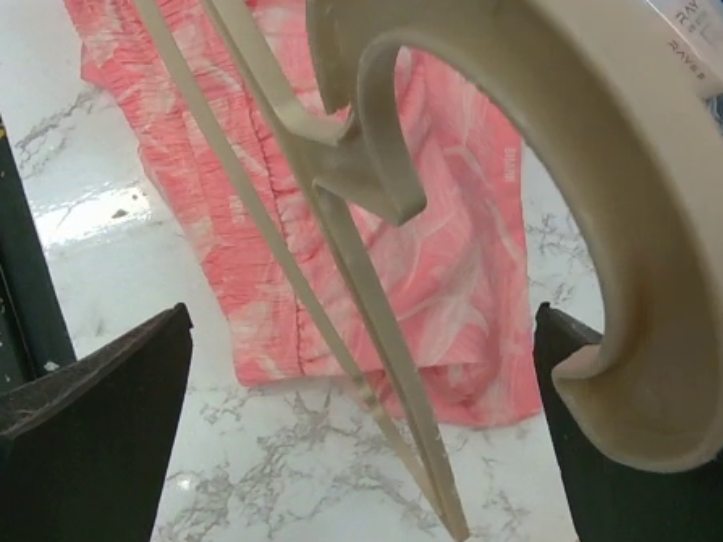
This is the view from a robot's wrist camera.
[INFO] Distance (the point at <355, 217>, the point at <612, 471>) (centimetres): 27.5
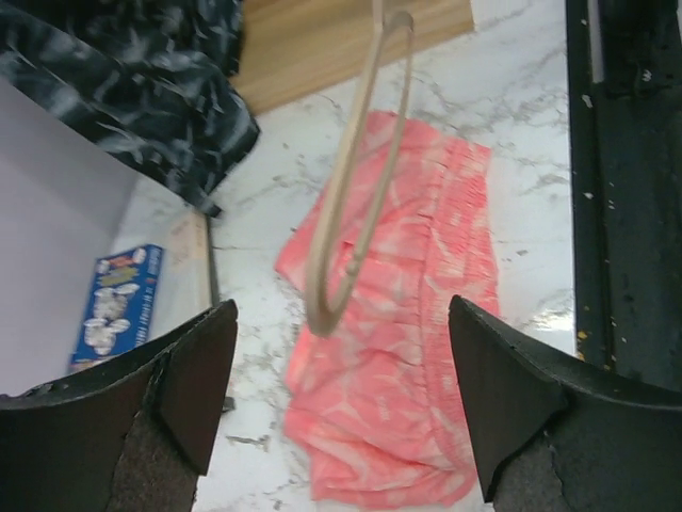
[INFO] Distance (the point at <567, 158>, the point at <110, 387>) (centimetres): 48.4
